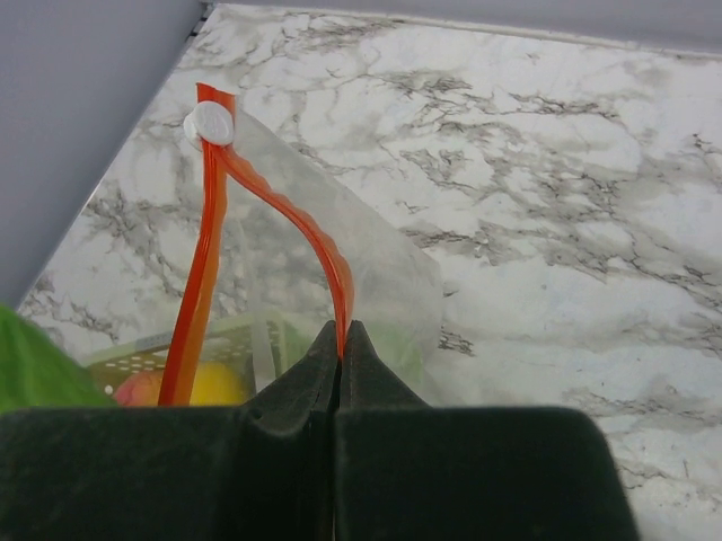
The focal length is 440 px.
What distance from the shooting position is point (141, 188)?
0.574 metres

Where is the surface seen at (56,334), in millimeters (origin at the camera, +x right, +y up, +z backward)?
(-376, -75, -536)

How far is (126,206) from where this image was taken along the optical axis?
57.1 centimetres

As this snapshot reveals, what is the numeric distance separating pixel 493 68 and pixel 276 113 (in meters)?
0.255

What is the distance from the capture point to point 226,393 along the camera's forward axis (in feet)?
1.218

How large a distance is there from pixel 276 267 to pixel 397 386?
371 mm

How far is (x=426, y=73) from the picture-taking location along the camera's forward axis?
486 mm

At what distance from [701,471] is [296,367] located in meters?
0.330

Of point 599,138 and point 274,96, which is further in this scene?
point 274,96

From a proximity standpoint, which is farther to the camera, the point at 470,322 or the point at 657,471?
the point at 470,322

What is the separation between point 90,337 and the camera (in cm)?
51.6

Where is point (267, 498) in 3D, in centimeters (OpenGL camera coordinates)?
(-1.0, -2.4, -4.7)

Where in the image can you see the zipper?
(203, 237)

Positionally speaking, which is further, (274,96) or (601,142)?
(274,96)

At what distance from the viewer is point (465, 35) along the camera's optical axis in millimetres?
487

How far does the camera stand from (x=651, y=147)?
1.242 ft

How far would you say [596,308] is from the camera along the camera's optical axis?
13.78 inches

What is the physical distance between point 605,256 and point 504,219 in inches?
3.46
